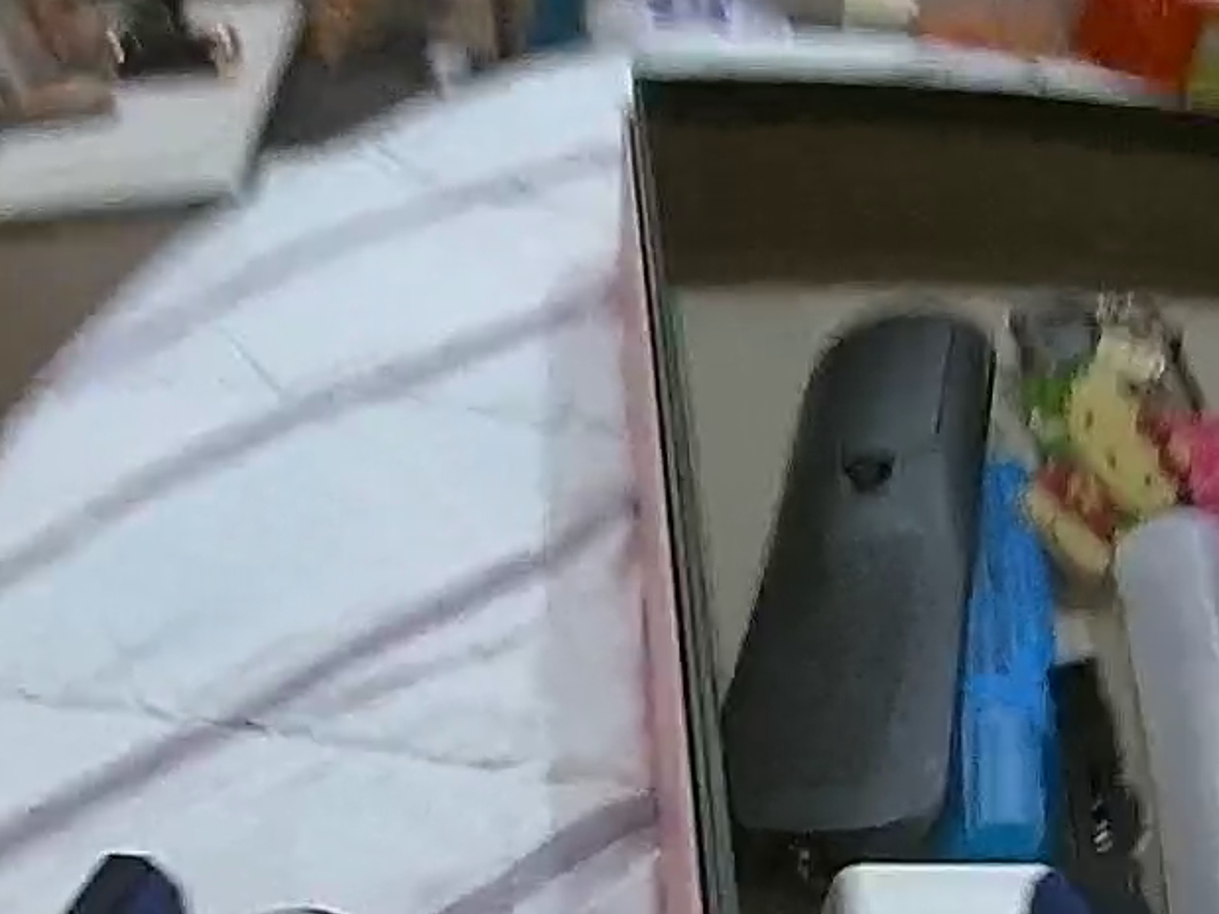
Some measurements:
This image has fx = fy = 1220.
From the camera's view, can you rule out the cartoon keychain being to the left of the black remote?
Yes.
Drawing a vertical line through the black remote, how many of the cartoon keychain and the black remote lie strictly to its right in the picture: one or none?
One.
